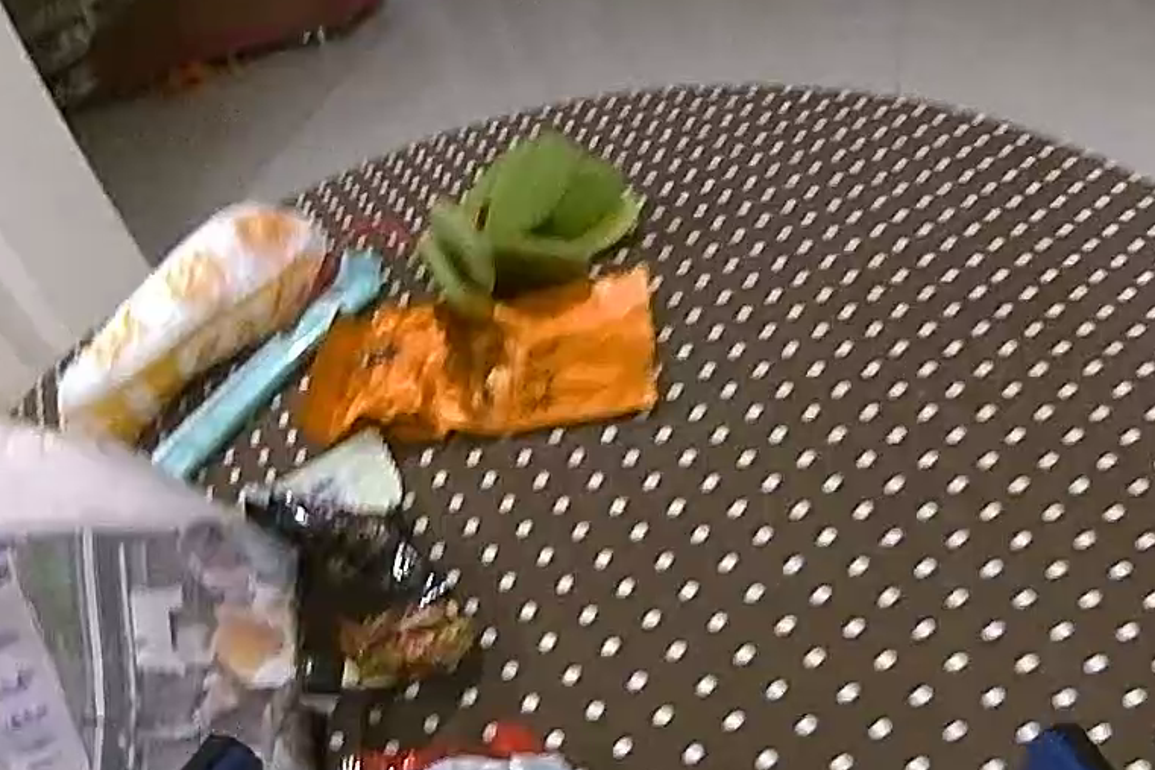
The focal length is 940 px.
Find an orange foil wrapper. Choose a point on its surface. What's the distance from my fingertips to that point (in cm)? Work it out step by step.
Where the fingertips would meet: at (646, 742), depth ≈ 12.9 cm
Orange foil wrapper: at (557, 357), depth ≈ 29.0 cm
Forward = object depth - fingertip depth = 29.0 - 12.9 = 16.1 cm
Right of the fingertips ≈ -2.6 cm
Down from the fingertips ≈ -7.5 cm
Straight-line distance = √(forward² + right² + down²) = √(16.1² + (-2.6)² + (-7.5)²) = 18.0 cm
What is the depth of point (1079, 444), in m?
0.232
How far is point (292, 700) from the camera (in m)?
0.220
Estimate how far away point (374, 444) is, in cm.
28.7
